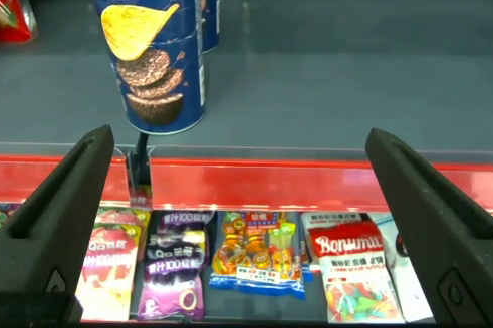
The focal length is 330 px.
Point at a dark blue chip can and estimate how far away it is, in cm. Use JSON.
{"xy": [152, 52], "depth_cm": 21.1}
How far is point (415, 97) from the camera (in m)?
0.290
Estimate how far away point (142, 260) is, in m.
0.622
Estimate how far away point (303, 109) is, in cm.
28.0
